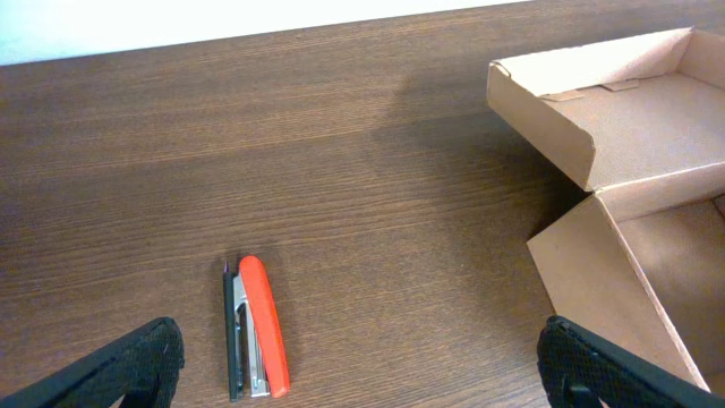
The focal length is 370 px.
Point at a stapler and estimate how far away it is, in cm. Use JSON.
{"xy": [250, 311], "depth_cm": 27.5}
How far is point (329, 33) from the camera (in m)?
0.416
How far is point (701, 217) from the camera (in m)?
0.334
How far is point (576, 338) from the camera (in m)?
0.080
